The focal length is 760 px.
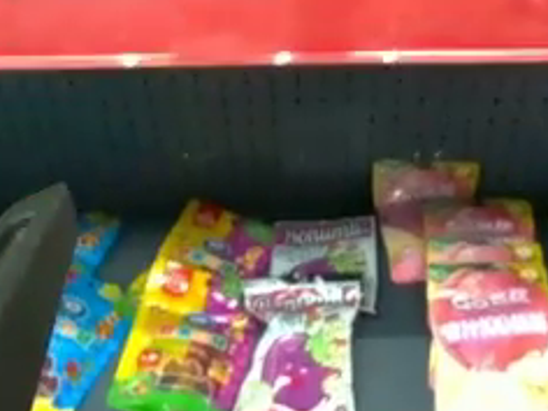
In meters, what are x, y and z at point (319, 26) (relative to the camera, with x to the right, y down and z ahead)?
(0.021, -0.081, 0.355)

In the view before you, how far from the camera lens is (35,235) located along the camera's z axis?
0.112 m

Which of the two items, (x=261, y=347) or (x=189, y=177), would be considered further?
(x=189, y=177)

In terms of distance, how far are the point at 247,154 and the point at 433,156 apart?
0.194 meters

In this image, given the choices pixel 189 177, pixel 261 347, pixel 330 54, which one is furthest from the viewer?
pixel 189 177

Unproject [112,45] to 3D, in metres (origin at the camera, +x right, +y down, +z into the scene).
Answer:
(-0.073, -0.073, 0.363)

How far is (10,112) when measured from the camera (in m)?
0.775

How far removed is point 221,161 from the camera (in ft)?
2.644

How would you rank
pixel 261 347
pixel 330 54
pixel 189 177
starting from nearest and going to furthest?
pixel 330 54 → pixel 261 347 → pixel 189 177

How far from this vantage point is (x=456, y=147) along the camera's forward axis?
0.790 m

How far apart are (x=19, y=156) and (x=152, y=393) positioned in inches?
12.17

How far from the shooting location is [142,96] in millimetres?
763

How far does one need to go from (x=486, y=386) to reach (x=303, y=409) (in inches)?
6.26

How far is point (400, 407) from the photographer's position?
64.4cm

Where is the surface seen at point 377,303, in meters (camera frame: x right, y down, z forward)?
(0.099, 0.095, 0.722)

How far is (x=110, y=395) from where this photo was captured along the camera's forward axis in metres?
0.642

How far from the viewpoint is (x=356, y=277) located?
0.707m

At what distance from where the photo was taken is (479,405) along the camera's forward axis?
632 millimetres

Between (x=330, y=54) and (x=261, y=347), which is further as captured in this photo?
(x=261, y=347)

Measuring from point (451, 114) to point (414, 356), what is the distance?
0.248 m

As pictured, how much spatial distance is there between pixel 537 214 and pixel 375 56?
50.4 cm

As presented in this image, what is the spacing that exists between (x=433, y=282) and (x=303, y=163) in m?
0.198
